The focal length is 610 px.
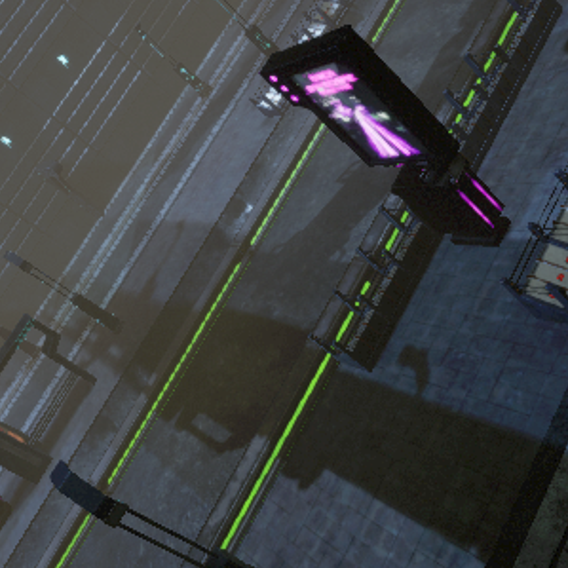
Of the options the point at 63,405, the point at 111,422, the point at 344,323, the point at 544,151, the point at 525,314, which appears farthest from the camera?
the point at 63,405

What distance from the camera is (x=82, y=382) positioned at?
24612 millimetres

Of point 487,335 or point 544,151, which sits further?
point 544,151

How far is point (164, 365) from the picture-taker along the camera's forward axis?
21.6m

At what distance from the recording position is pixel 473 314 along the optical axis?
44.8 ft

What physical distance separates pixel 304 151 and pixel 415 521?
15577 millimetres

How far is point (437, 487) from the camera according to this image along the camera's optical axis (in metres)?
12.1

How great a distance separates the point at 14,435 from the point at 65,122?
1967cm

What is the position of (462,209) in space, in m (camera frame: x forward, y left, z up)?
(13.41, -3.48, 1.58)

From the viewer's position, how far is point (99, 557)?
19.3 metres

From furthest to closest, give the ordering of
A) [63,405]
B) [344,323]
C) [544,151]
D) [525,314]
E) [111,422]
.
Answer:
[63,405], [111,422], [344,323], [544,151], [525,314]

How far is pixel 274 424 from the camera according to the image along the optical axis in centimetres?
1626

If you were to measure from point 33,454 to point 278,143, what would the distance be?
621 inches

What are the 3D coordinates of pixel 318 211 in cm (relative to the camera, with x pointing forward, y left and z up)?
(2176, -101, 259)

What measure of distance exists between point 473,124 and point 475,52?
4898mm

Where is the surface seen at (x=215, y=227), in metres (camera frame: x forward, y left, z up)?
(24.31, 2.88, 2.35)

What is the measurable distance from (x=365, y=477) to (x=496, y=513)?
2.68m

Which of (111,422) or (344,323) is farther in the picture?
(111,422)

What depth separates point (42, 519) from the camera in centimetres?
2131

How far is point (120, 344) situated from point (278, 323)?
782 centimetres

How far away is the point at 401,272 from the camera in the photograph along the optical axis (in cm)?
1485

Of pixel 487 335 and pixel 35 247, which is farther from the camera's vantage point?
pixel 35 247

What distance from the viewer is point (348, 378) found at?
14.9 m
